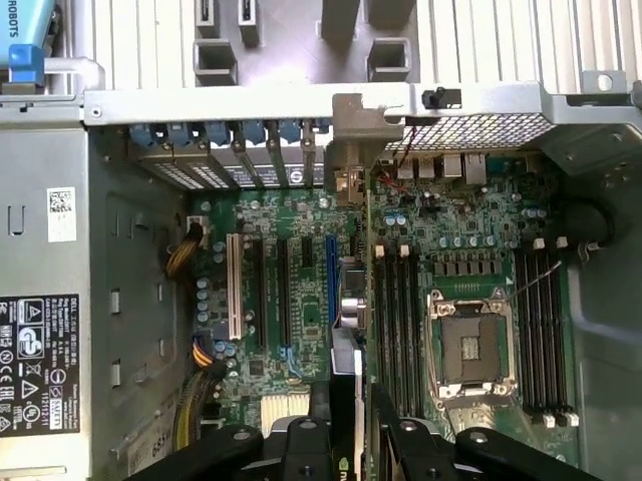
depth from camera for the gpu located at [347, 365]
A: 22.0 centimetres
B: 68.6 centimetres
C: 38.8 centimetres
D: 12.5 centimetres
D
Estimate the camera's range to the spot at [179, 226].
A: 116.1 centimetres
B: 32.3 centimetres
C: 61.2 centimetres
B
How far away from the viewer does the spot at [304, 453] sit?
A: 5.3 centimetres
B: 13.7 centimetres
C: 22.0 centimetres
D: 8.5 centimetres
D
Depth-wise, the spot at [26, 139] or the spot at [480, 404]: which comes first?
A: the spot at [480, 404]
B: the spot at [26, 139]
B
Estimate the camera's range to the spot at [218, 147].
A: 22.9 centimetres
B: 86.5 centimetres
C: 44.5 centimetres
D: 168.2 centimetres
A
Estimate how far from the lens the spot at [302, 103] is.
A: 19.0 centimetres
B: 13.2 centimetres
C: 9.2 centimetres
A
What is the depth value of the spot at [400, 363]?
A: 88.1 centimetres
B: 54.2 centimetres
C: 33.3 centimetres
C
